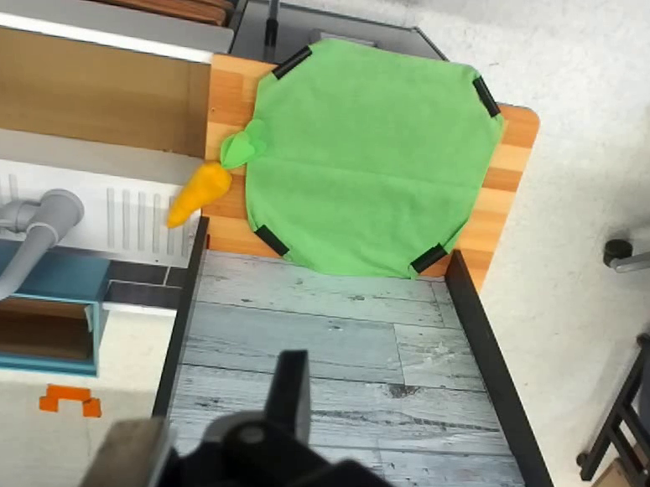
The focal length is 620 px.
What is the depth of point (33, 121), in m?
0.798
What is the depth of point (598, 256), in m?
1.515
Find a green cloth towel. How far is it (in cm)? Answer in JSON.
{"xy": [365, 143], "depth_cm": 74.9}
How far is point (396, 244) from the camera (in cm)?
82.3
